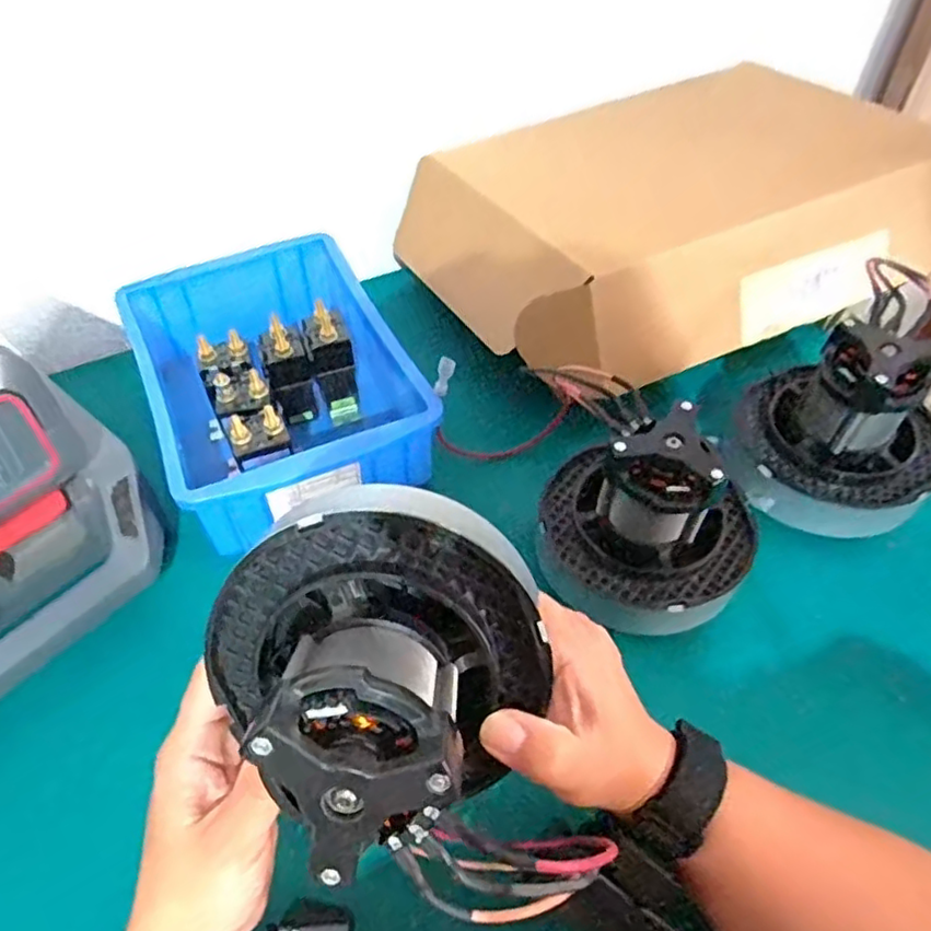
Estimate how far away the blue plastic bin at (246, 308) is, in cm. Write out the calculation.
Edges: (149, 278), (242, 556)
Physical size ~ 22.2 cm
Size in pixels = sqrt((242 - 149)**2 + (556 - 278)**2) = 293 px
Focal length ~ 690 px
Distance from the camera = focal length * physical size / size in pixels = 690 * 22.2 / 293 = 52.3 cm
